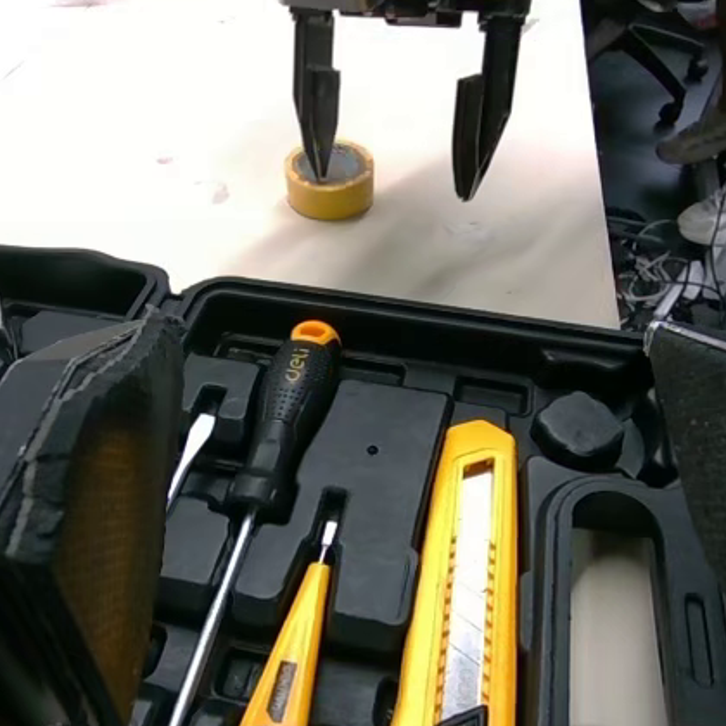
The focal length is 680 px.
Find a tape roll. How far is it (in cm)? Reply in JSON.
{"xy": [344, 196], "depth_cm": 33.0}
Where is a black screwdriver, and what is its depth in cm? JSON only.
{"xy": [301, 377], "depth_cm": 23.5}
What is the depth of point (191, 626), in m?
0.19
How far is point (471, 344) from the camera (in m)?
0.25
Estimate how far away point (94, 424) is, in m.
0.06
